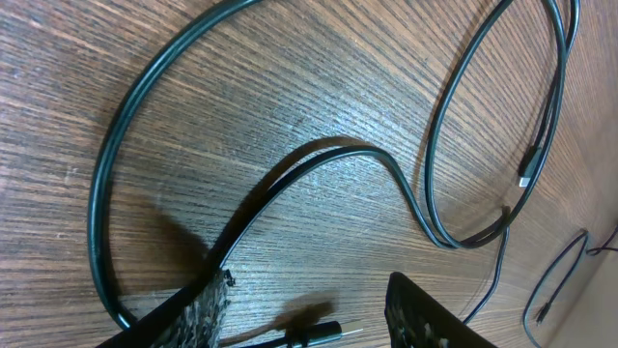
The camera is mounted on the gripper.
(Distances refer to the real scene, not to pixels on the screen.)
Input: How far is pixel (224, 250) located from pixel (525, 276)?
Output: ~36.1cm
Input: How far is pixel (577, 291) located from pixel (198, 139)?
Output: ~80.8cm
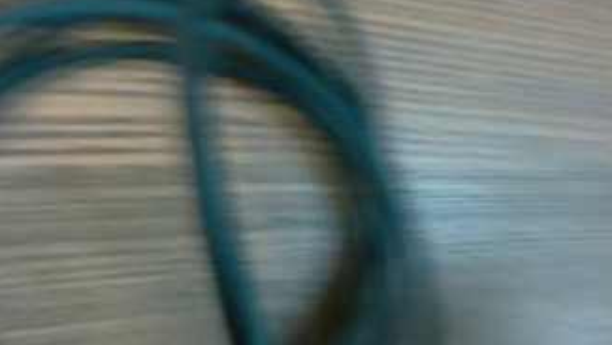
Input: How far is pixel (375, 225) located from pixel (390, 34)?
Output: ~5.2cm
Input: How far is pixel (328, 253) located from pixel (204, 274)?
Output: ~3.3cm
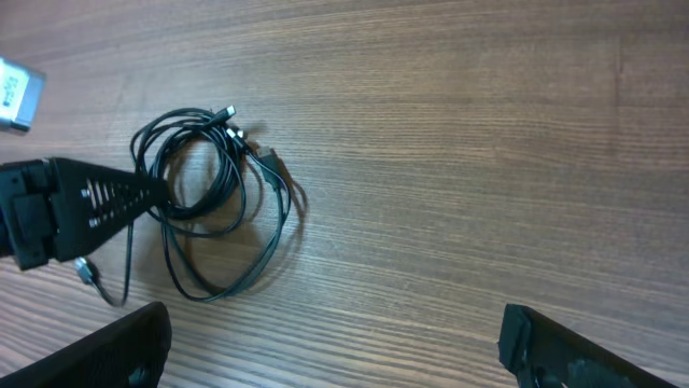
Input: How far is pixel (262, 81) located from pixel (34, 221)?
Output: ~21.4cm
Input: How far is pixel (565, 298) located from pixel (425, 189)?
Output: ~11.2cm
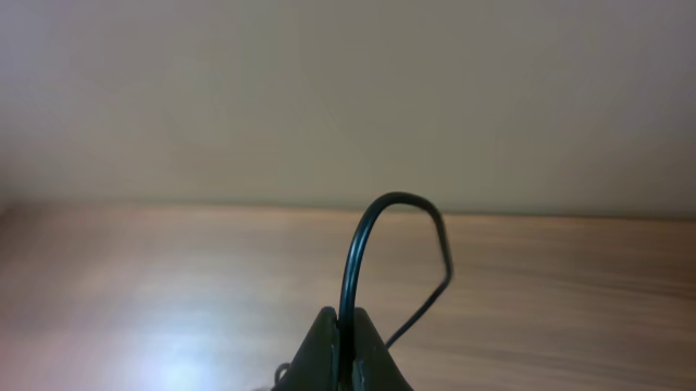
Input: How far is pixel (437, 363) located from pixel (249, 302)?
Output: ~29.1cm
Input: How far is pixel (413, 357) located from pixel (324, 159)?
Output: ~31.7cm
